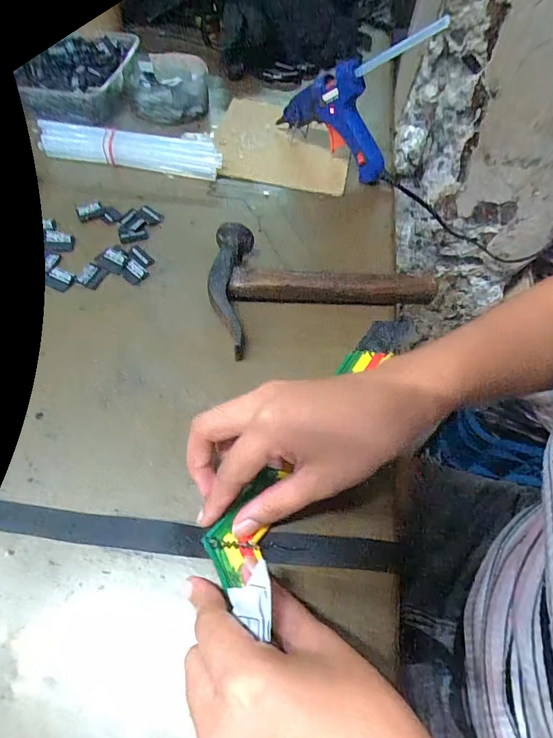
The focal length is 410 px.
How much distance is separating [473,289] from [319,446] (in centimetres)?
47.7

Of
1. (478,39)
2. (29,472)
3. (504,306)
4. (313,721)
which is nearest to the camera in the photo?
(313,721)

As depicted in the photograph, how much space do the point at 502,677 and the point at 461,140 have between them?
0.460 meters

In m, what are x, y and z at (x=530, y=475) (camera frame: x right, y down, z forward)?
(0.230, 0.096, 0.371)

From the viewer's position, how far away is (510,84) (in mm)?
376

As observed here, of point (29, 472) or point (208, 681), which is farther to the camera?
point (29, 472)

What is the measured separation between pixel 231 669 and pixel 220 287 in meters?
0.240

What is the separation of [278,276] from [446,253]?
1.035ft

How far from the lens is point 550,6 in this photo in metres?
0.329

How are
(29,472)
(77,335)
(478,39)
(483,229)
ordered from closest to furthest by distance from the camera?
(29,472) < (77,335) < (478,39) < (483,229)

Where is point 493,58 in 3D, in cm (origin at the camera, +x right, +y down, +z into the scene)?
(19.2, -27.4, 36.3)

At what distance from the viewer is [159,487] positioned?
251 millimetres

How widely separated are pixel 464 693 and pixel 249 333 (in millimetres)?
290

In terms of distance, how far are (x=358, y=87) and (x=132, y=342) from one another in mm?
333

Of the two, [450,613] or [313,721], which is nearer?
[313,721]

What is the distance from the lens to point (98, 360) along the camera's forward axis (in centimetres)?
30.2

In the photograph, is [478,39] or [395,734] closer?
[395,734]

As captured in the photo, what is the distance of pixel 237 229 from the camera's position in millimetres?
344

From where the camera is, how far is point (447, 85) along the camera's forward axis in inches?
16.18

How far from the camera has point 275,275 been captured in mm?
328

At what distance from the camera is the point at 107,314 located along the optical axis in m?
0.327

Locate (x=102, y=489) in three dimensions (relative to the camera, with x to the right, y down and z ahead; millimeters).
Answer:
(-106, 74, 251)

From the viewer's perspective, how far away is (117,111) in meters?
0.487
